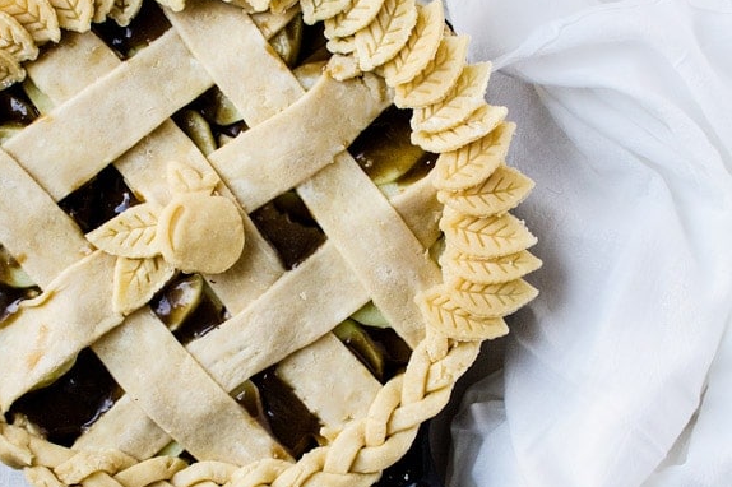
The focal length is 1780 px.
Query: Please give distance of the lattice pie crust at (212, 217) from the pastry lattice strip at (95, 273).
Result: The pastry lattice strip at (95, 273) lies at a distance from the lattice pie crust at (212, 217) of about 0.057 meters.
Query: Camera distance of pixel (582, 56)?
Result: The range from the camera to pixel (582, 56) is 0.817 meters.
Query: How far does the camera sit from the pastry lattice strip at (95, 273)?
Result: The depth of the pastry lattice strip at (95, 273) is 0.762 meters.
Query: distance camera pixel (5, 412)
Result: Pixel (5, 412) has a depth from the camera of 0.771 meters.
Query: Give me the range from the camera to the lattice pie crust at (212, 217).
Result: The lattice pie crust at (212, 217) lies at roughly 0.750 meters from the camera.
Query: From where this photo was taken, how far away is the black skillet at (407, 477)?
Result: Relative to the camera, the black skillet at (407, 477) sits at a depth of 0.798 meters.
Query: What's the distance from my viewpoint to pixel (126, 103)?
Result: Along the camera's viewing axis, pixel (126, 103) is 0.763 meters out.
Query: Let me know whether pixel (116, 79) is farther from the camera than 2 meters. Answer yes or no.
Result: no
